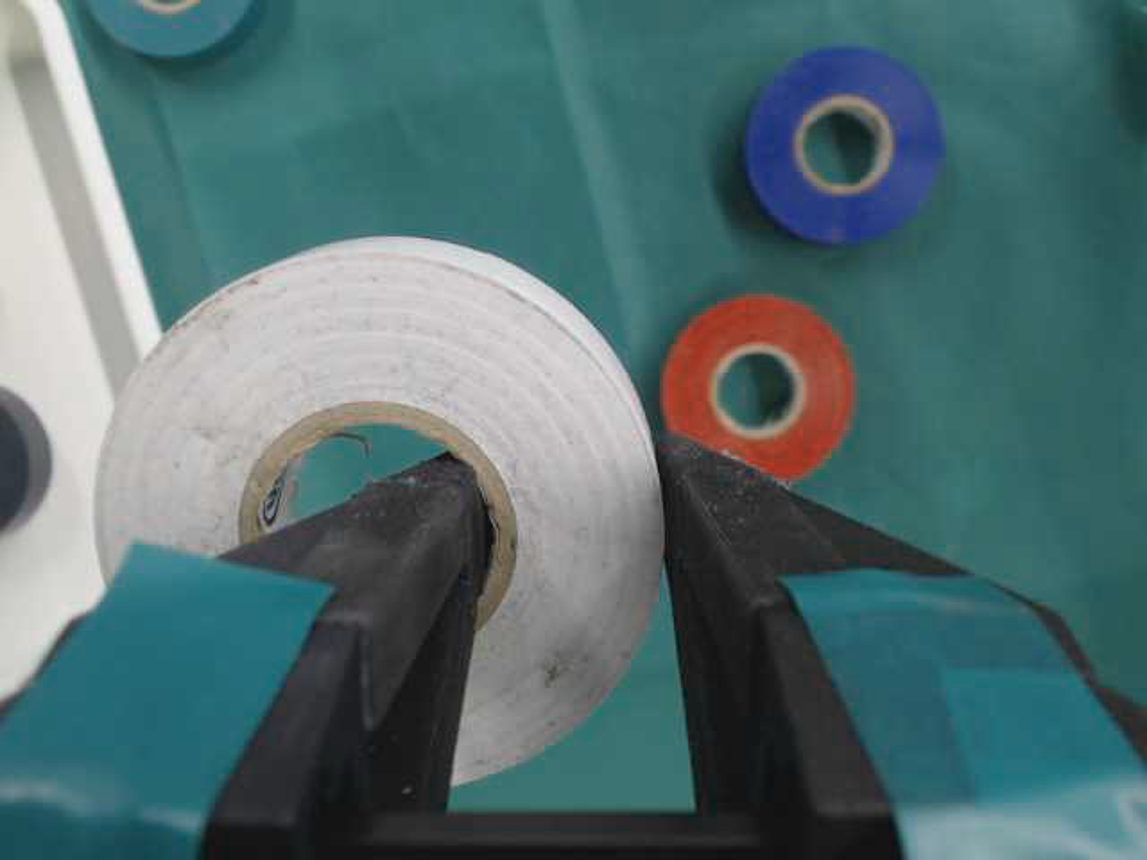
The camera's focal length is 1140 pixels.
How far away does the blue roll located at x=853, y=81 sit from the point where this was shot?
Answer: 44.2 cm
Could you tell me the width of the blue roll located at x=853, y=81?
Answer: 7.6 cm
